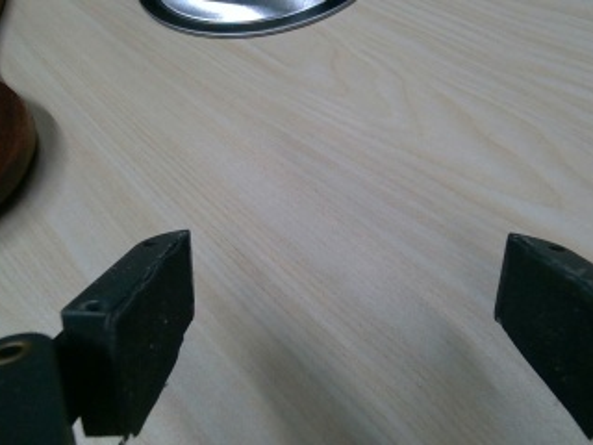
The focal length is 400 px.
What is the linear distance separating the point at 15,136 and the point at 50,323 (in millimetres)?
84

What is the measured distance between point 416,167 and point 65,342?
127 mm

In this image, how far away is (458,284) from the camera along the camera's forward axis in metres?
0.125

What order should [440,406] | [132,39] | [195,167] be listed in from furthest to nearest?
[132,39]
[195,167]
[440,406]

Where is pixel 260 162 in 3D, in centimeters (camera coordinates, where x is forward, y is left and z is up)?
(16.1, 1.4, 2.4)

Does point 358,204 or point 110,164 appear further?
point 110,164

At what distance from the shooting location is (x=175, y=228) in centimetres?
14.8

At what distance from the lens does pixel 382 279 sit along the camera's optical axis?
0.129 metres

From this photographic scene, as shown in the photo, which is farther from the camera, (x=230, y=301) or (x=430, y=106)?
(x=430, y=106)

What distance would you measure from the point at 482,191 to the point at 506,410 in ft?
0.238

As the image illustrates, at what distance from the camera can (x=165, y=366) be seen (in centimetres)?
7.8

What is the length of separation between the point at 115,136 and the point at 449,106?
5.68 inches

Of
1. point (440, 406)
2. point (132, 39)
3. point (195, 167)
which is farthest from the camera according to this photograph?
point (132, 39)

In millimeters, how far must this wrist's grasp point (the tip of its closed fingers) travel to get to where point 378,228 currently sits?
32

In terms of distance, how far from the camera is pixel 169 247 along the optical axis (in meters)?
0.081

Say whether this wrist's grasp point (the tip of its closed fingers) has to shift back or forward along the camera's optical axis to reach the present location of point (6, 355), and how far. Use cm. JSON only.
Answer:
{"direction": "back", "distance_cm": 5.3}

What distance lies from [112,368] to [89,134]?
149mm

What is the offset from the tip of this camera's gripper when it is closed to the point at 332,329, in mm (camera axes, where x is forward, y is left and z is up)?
(10, 0, -26)

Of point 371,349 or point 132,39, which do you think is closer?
point 371,349

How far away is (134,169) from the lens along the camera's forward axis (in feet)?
0.545

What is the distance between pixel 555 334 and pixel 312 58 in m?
0.161

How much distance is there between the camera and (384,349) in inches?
4.61

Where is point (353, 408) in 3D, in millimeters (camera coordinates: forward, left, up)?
(110, -16, -51)

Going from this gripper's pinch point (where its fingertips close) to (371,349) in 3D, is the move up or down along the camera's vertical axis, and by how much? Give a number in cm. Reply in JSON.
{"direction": "down", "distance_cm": 3.1}

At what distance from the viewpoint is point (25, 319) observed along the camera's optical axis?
0.441 feet

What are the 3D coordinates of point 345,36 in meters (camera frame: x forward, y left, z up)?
(0.201, -0.025, 0.093)

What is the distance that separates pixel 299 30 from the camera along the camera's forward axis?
0.680 ft
